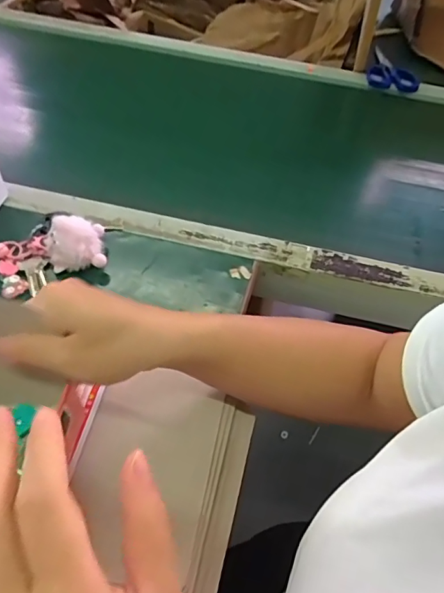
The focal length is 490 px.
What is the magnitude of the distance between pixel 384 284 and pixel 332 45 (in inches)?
33.03

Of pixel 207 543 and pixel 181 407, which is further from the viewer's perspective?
pixel 181 407

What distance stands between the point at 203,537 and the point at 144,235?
0.323 m

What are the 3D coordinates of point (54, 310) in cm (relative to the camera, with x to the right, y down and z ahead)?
(-10.5, 0.9, 31.4)

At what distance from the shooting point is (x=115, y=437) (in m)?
0.361

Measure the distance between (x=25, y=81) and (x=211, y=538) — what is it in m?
1.062

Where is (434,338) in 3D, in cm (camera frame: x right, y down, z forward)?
(14.5, 2.9, 32.8)

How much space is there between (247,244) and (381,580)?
38.6 centimetres

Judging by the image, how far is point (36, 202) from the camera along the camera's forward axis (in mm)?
574

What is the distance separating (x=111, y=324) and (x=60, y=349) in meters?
0.034

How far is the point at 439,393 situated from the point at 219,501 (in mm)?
171

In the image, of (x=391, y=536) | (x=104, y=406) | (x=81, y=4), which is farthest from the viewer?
(x=81, y=4)

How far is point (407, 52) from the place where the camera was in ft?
2.823

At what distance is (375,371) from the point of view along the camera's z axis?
37.2 centimetres

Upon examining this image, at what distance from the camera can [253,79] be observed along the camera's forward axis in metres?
0.868

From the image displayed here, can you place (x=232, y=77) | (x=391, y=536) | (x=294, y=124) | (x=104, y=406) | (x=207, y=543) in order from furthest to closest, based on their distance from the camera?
(x=294, y=124), (x=232, y=77), (x=104, y=406), (x=207, y=543), (x=391, y=536)

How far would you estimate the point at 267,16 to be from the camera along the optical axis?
47.39 inches

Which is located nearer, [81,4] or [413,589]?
[413,589]

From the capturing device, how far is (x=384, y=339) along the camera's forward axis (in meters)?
0.390

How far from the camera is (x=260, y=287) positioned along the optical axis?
564mm

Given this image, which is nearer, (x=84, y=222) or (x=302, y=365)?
(x=302, y=365)

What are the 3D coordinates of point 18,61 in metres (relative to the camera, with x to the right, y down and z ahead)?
(-0.415, -0.479, 1.040)

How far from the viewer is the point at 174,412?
39.4 cm
